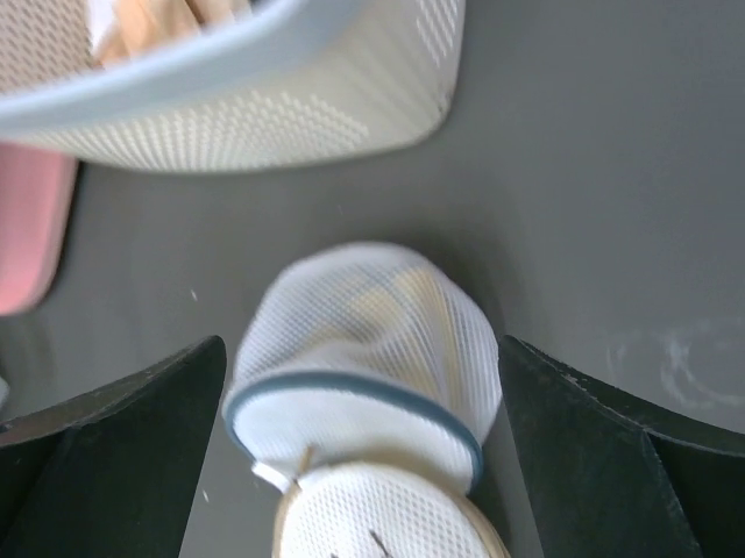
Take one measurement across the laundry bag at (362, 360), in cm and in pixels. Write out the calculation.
True span: about 13.7 cm
Endpoints: (360, 459), (365, 243)
Apparent span = sqrt((365 - 360)^2 + (459 - 243)^2) = 216 px
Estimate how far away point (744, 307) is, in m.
0.255
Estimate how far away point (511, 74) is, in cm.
30.5
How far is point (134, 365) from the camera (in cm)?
45.3
